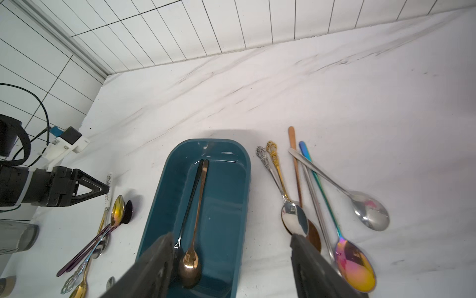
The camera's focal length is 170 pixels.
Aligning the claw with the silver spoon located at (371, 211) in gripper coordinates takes 20.2 centimeters right and 9.6 centimeters down.
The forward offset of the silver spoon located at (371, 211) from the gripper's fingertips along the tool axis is 11.8 centimeters.
